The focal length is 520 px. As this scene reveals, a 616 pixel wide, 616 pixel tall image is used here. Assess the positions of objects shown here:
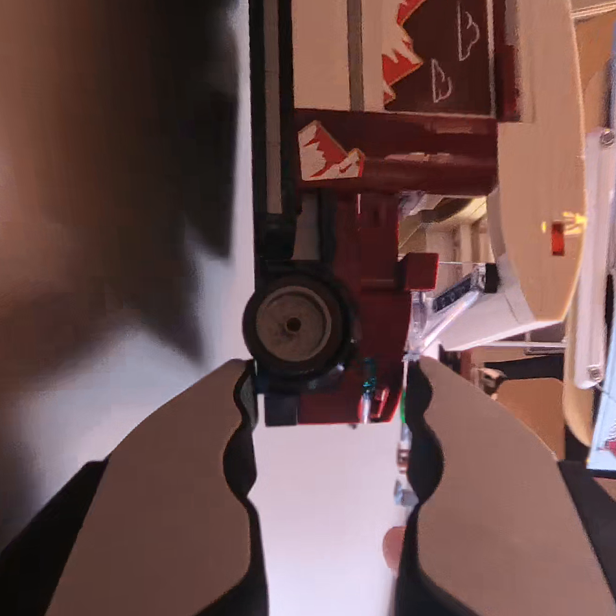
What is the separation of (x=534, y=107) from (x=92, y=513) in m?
0.132

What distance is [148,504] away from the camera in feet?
0.265

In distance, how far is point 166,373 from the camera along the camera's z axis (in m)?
0.145

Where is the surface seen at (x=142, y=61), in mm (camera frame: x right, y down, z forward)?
(-41, -59, 148)

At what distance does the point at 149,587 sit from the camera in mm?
66

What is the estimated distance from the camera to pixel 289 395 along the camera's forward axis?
0.407 ft

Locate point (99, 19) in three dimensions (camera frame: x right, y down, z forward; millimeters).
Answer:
(-47, -62, 135)

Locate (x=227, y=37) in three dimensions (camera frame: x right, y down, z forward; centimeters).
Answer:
(-2.5, -8.4, 19.2)

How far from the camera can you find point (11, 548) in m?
0.073

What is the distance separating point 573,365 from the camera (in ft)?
1.478

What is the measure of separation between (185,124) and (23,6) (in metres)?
0.053

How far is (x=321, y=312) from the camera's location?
0.120m

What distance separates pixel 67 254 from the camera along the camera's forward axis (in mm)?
117

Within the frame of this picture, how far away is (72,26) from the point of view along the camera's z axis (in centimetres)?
12.7
